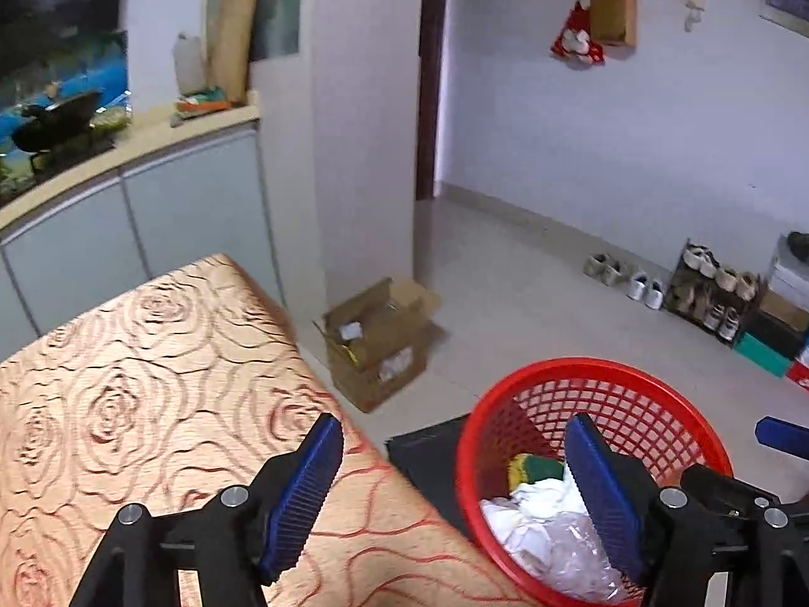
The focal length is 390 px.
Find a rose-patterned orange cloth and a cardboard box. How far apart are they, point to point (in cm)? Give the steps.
Rose-patterned orange cloth: pixel (166, 394), depth ≈ 23.0 cm
Cardboard box: pixel (372, 366), depth ≈ 99.0 cm
Difference across the image ≈ 5.9 cm
Depth difference = 99.0 - 23.0 = 76.0 cm
Total distance = sqrt(difference across the image^2 + depth difference^2) = sqrt(5.9^2 + 76.0^2) = 76.2 cm
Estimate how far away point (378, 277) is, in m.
1.087
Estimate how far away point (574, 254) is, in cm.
187.6
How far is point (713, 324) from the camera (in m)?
1.395
